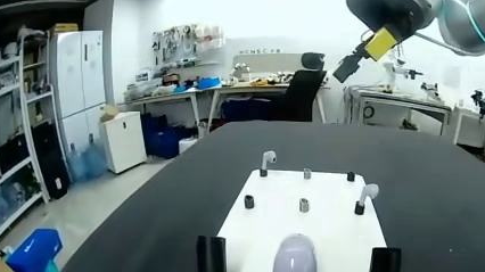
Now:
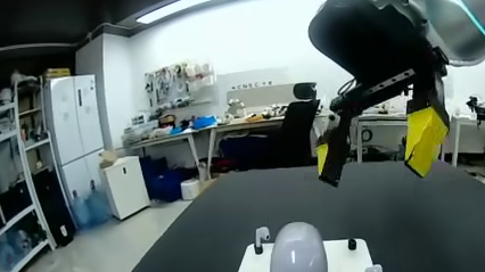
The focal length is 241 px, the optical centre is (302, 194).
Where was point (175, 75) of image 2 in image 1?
[184, 36]
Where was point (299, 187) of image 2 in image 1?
[303, 135]
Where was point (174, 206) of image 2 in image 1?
[171, 163]
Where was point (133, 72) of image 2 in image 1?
[142, 30]
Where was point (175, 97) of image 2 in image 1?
[182, 57]
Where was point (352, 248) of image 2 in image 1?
[350, 180]
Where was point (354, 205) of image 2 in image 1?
[353, 153]
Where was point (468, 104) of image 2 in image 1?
[473, 97]
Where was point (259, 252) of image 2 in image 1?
[263, 175]
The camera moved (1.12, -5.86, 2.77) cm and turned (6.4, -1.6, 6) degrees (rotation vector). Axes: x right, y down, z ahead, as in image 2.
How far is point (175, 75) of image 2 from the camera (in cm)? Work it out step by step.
Same point in image 1: (184, 36)
Lens distortion: too large to triangulate
Depth ≈ 271.5 cm
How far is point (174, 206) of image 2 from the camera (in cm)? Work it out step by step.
Same point in image 1: (171, 163)
Lens distortion: too large to triangulate
Depth ≈ 239.2 cm
